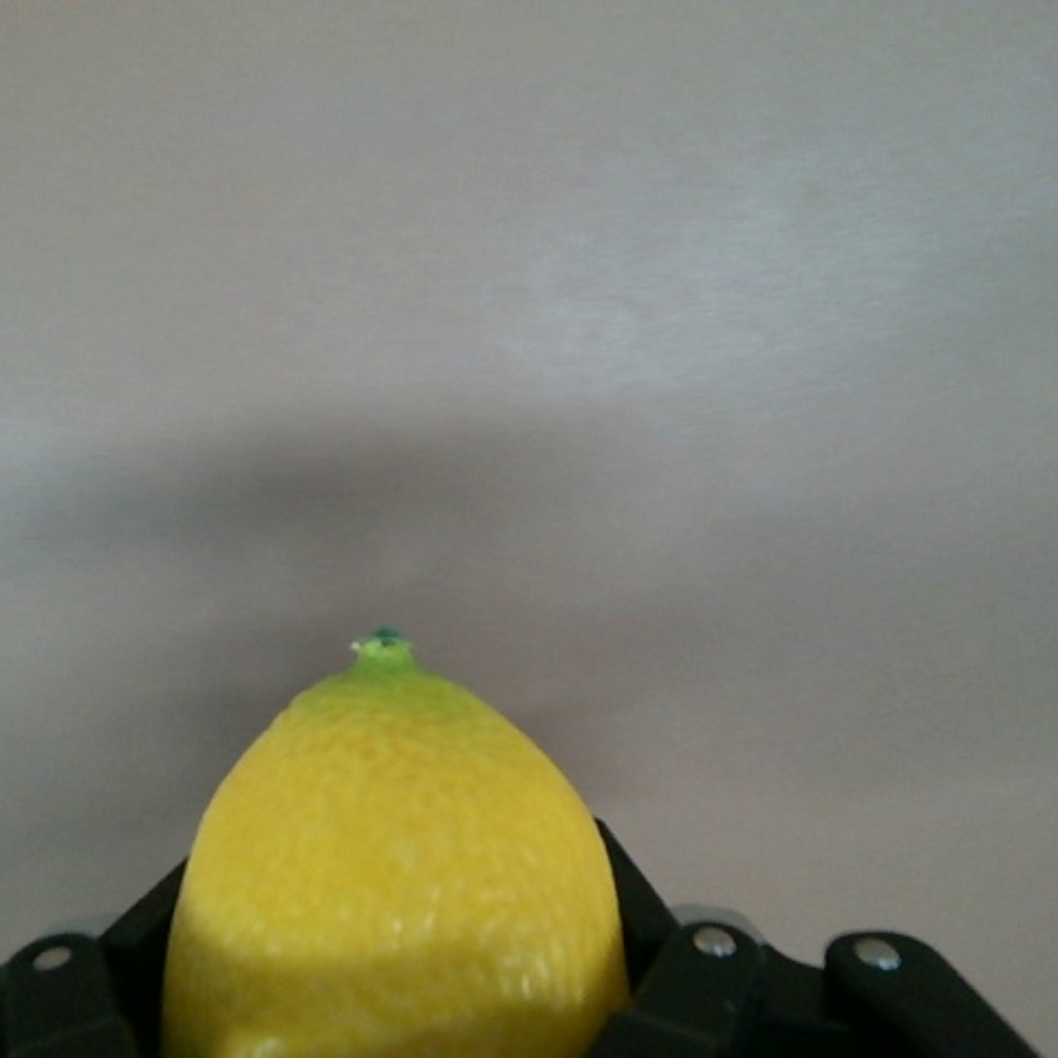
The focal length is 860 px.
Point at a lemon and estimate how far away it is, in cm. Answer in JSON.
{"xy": [400, 891], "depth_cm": 9.7}
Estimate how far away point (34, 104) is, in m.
0.220
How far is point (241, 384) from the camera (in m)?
0.230
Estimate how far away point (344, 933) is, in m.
0.094
